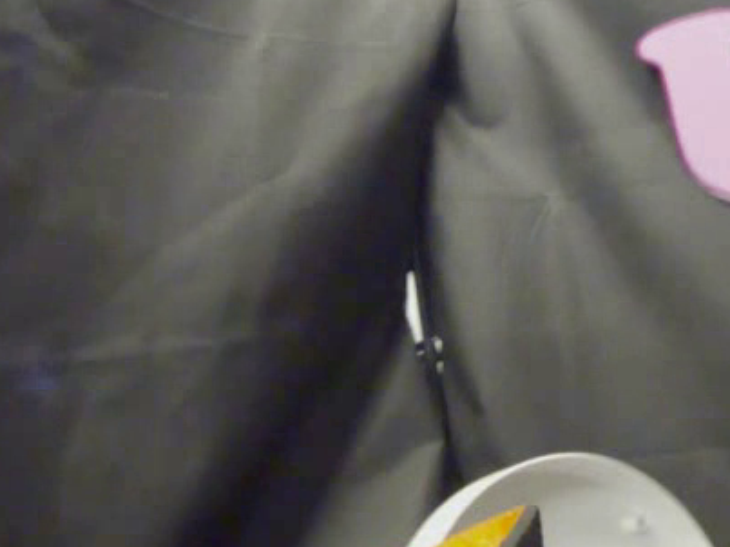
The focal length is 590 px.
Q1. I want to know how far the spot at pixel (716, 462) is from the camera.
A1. 52.7 cm.

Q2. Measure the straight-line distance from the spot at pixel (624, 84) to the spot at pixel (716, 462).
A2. 54.3 cm.

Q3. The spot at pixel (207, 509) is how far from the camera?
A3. 47.9 cm.

